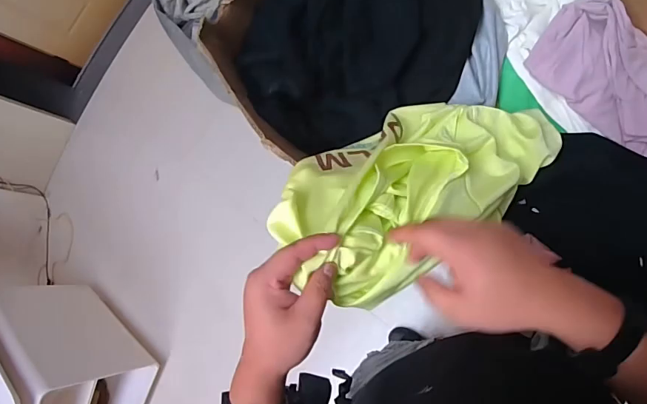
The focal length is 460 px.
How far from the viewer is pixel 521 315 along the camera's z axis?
0.295 m

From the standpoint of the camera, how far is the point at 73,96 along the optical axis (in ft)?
6.668

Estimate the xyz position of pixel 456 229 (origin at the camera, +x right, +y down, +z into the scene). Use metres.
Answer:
(0.097, 0.020, 0.326)

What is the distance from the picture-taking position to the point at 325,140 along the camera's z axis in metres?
0.572

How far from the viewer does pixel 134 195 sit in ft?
5.878

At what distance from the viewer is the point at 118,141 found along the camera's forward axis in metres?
1.867

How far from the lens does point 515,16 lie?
1.778 ft

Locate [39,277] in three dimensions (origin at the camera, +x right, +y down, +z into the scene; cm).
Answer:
(-147.7, 33.1, 197.5)

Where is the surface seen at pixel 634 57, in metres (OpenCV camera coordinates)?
(0.420, -0.218, 0.509)

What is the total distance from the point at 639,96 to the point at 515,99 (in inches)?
7.51

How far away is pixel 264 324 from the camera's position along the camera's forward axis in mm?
358

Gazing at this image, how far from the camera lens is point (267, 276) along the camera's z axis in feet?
1.188

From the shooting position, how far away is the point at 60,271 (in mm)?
1929

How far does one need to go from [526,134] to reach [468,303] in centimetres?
28.9
